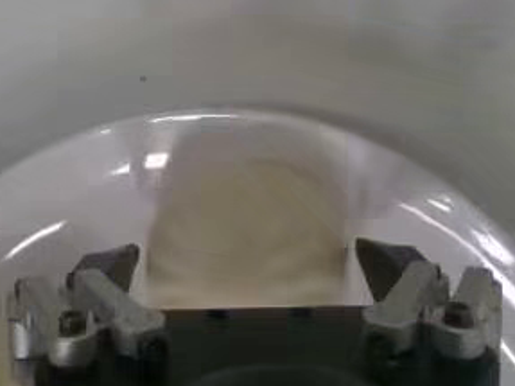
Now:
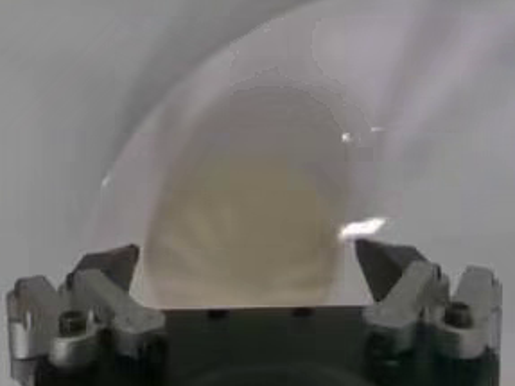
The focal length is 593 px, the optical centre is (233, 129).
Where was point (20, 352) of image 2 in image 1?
on the gripper
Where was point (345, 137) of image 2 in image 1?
hidden
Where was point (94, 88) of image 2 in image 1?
out of view
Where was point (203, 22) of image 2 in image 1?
out of view
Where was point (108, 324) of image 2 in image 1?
on the gripper
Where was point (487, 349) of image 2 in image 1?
on the gripper
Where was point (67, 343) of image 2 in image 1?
on the gripper
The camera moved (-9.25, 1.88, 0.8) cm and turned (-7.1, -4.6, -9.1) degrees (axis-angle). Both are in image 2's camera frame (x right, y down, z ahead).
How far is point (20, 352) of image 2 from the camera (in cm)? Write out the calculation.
Same point in image 1: it moves with the camera, so can't triangulate
Depth by eye ≈ 15.6 cm
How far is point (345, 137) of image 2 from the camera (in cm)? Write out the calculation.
Same point in image 1: hidden, so can't triangulate
Depth by eye ≈ 25.5 cm
